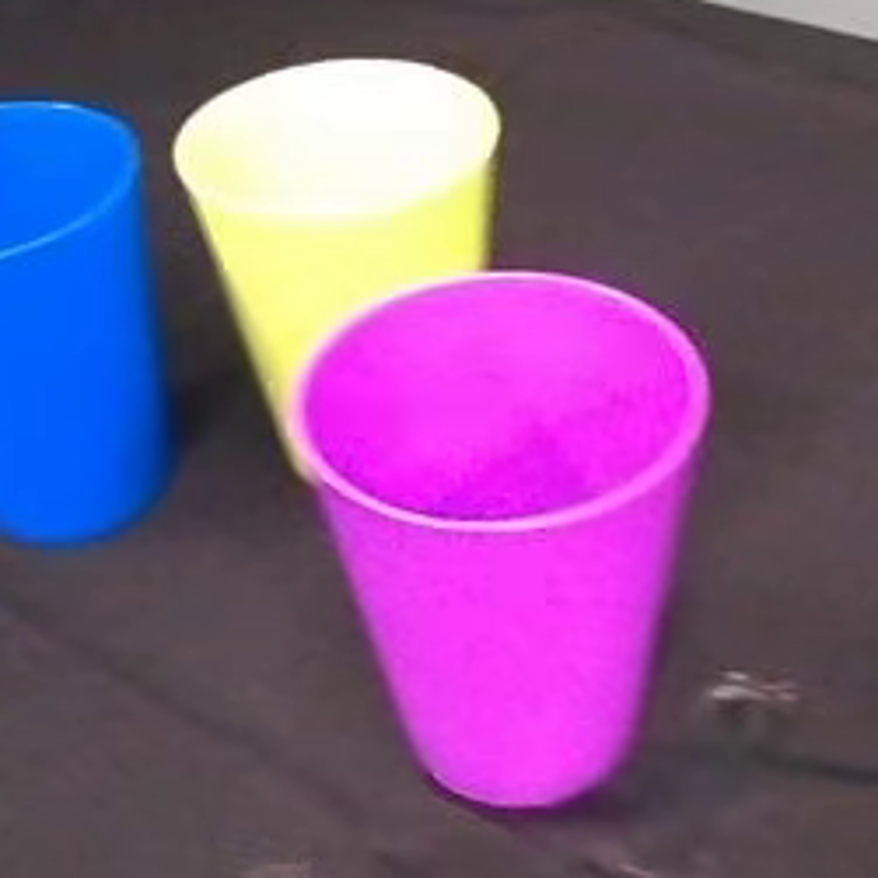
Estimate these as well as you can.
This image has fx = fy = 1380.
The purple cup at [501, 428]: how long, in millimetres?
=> 89 mm.
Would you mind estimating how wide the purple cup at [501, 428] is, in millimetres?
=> 57 mm.
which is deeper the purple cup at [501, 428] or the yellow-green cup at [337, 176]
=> The yellow-green cup.
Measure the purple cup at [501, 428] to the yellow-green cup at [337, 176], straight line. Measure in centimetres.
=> 8.9 cm.
